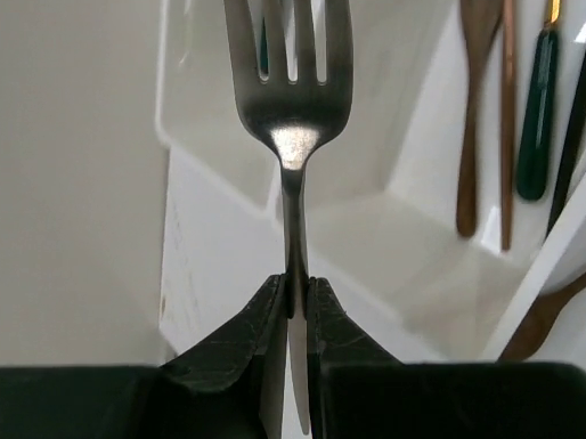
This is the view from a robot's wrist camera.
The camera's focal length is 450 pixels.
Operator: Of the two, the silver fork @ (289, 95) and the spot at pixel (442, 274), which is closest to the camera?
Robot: The silver fork @ (289, 95).
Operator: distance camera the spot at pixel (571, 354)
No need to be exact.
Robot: About 24 centimeters.
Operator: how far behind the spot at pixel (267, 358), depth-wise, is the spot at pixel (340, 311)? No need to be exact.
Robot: About 3 centimeters.
